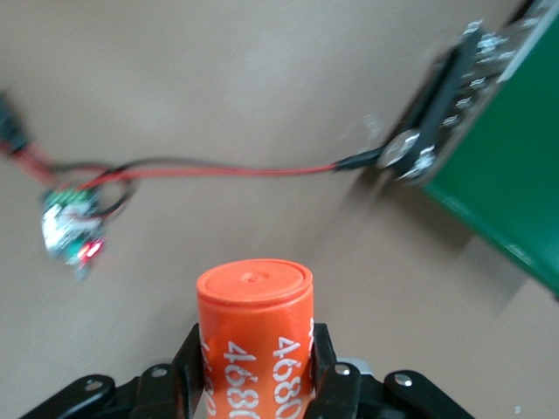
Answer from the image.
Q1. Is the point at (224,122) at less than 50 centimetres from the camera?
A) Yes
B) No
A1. A) Yes

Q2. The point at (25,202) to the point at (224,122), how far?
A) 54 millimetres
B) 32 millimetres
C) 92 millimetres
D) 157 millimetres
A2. D) 157 millimetres

